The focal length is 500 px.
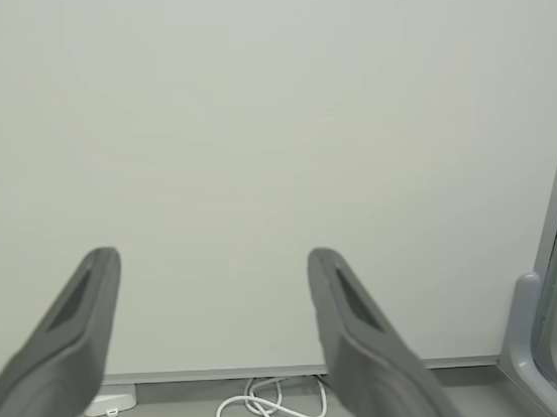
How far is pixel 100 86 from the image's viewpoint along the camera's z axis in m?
0.651

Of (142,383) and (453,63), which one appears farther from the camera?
(142,383)

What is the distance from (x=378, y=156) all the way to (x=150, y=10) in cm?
37.9

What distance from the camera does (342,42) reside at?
68.6cm

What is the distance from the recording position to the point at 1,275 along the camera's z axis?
71.2cm

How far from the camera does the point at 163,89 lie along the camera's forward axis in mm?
666

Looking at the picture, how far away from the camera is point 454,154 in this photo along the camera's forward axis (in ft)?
2.511

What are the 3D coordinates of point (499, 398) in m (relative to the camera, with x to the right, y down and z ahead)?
(0.396, 0.342, 0.903)

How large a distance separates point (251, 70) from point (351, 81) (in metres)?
0.141

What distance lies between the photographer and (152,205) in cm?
71.6

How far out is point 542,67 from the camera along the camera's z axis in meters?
0.744

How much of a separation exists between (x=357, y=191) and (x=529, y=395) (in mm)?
453

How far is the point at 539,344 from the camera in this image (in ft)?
2.971

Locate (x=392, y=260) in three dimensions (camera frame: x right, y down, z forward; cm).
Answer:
(18.1, 8.4, 80.7)

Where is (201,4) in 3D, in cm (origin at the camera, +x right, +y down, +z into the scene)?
(-10.0, -26.6, 64.1)

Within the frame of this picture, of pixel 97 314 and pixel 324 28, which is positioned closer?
pixel 97 314

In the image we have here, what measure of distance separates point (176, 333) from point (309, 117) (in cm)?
40.5

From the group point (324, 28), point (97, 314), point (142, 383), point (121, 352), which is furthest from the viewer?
point (142, 383)

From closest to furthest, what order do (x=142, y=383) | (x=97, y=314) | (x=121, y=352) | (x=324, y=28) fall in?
(x=97, y=314)
(x=324, y=28)
(x=121, y=352)
(x=142, y=383)

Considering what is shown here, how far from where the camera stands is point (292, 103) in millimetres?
702

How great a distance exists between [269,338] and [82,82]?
49.6 cm

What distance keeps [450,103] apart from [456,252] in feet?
0.790
